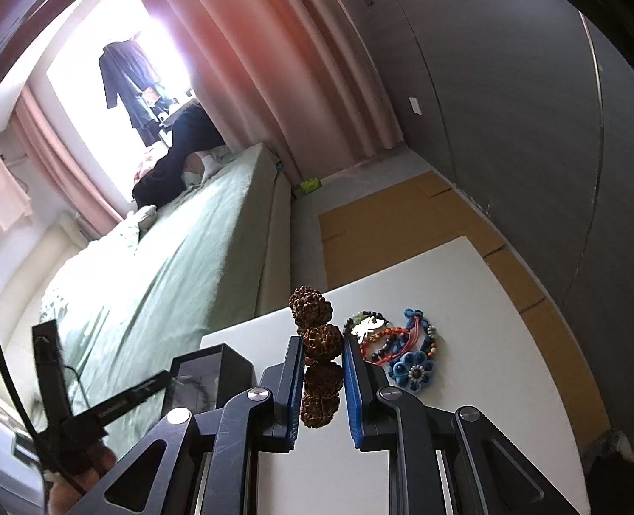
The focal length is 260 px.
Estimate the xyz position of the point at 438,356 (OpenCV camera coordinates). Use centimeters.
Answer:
(11.8, 9.4, 22.1)

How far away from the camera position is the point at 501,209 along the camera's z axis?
72.3cm

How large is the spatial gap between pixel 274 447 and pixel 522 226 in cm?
86.7

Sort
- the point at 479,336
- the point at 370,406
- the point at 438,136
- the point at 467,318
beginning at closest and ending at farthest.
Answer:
the point at 370,406
the point at 479,336
the point at 467,318
the point at 438,136

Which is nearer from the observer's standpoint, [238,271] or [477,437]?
[477,437]

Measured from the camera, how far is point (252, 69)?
3.819 feet

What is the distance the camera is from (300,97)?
129.5 cm

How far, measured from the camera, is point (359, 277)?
96.6cm

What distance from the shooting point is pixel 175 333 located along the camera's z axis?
45.6cm

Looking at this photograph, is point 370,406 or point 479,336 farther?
point 479,336

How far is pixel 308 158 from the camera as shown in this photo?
1.584 meters

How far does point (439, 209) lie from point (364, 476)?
1053mm

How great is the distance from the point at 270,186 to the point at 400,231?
630mm

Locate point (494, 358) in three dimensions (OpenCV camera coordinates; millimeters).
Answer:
(165, 90, 188)

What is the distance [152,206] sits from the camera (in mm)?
1482

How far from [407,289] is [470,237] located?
28.25 inches

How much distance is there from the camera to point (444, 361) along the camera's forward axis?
8.43 inches

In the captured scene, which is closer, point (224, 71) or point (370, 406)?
point (370, 406)

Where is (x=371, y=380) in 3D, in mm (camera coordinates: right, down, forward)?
(19, 42, 82)

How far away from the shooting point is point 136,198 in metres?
1.649

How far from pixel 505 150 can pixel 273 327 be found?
75.1 cm

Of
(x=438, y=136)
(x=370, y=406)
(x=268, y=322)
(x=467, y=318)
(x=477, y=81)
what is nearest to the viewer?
(x=370, y=406)

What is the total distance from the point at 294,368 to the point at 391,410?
4.0 centimetres
